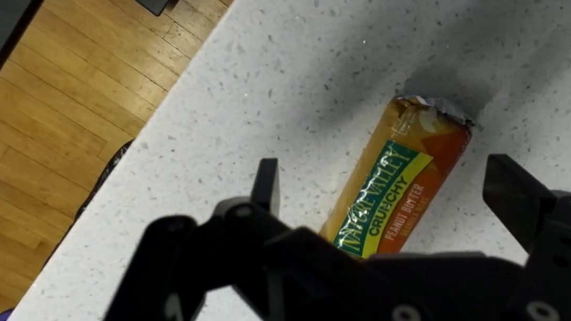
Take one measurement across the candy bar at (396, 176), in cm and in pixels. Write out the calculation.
Physical size ≈ 4.1 cm
Endpoints: (361, 156), (433, 197)
Size in pixels = √((433 - 361)² + (197 - 156)²) = 83 px
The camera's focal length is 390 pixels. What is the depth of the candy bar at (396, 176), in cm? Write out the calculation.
Distance = focal length × physical size / size in pixels = 390 × 4.1 / 83 = 19.3 cm
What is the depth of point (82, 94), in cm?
105.0
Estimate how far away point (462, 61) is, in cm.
19.6
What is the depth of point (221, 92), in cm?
19.5
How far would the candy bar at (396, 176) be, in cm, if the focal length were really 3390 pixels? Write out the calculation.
Distance = focal length × physical size / size in pixels = 3390 × 4.1 / 83 = 167.5 cm
